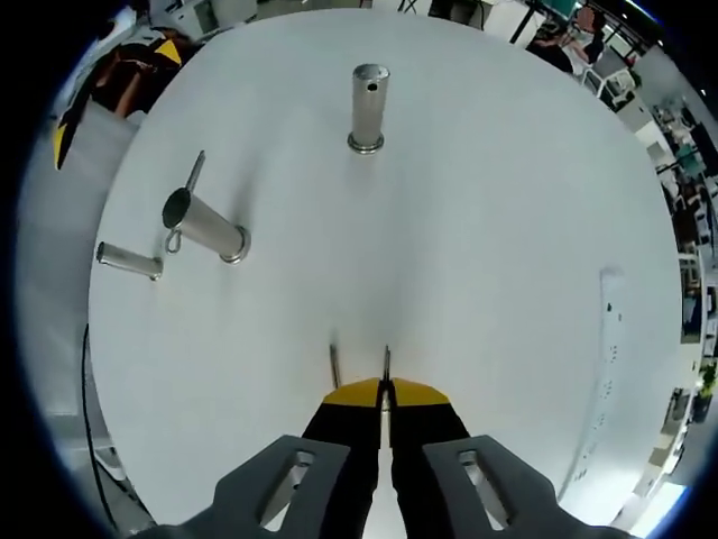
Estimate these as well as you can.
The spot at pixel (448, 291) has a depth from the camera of 144 mm.
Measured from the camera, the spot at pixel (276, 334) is 133 mm away.
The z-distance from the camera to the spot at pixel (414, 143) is 159 mm.
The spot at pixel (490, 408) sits 134 mm from the camera.
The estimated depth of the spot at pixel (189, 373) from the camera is 122 mm.
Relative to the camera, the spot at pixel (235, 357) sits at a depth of 128 mm.
